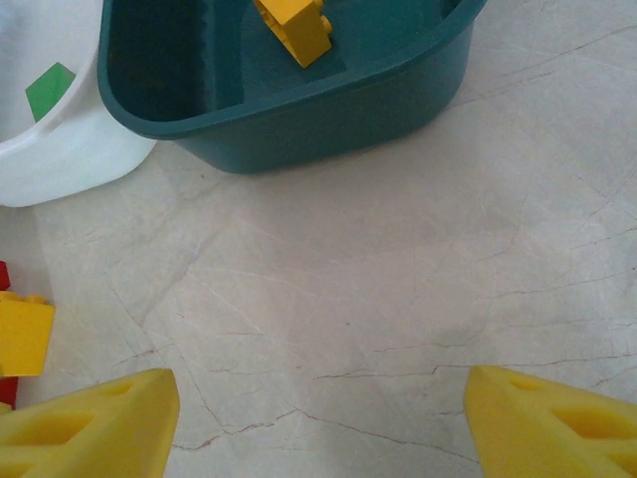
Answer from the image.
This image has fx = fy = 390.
If you read the photo like a line of Hebrew text, does the small yellow plastic brick @ (x=25, y=318) come after or before the middle?
after
Which way, leftward or rightward in the camera's view, must the yellow lego @ (x=297, y=22) be slid to knock into the small yellow plastic brick @ (x=25, y=318)?
leftward
When the dark teal rounded plastic tub @ (x=197, y=75) is dragged toward the photo's centre, which side of it leads, left or right?
right
